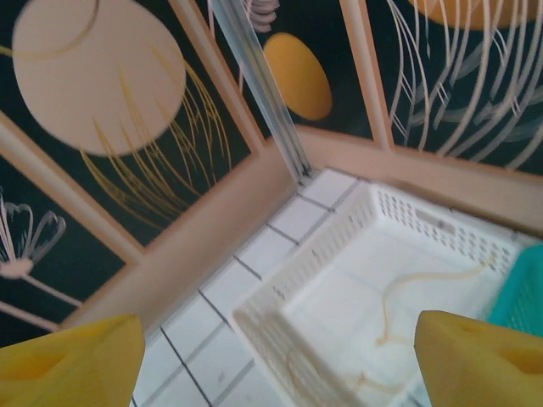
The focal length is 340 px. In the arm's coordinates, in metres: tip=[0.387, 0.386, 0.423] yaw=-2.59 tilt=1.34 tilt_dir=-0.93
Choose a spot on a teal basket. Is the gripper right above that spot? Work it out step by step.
Teal basket: pixel (517, 309)
Going straight down, the gripper lands: below the image
Offset right in the image ~ 0.159 m
Offset up in the image ~ 0.153 m
Image right, in the arm's axes = (cos(yaw), sin(yaw)) = (cos(-2.59), sin(-2.59)) = (-0.852, -0.524)
Image up, in the arm's axes = (-sin(yaw), cos(yaw)) = (0.524, -0.852)
Move = offset right * image right + offset up * image up = 0.159 * (-0.852, -0.524) + 0.153 * (0.524, -0.852) = (-0.055, -0.214) m
Target = tip + move = (0.387, 0.386) + (-0.055, -0.214) = (0.332, 0.172) m
Length of the move = sqrt((-0.055)**2 + (-0.214)**2) = 0.221 m
Lined up (within 0.02 m)? 0.221 >= 0.02, so no
